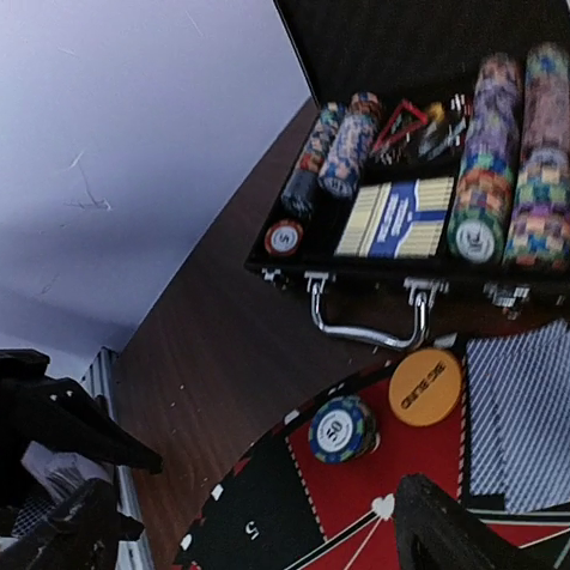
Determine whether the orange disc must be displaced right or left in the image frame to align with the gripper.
left
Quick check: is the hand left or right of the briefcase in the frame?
left
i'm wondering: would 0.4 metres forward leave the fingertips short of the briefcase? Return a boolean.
false
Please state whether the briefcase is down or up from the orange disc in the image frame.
up
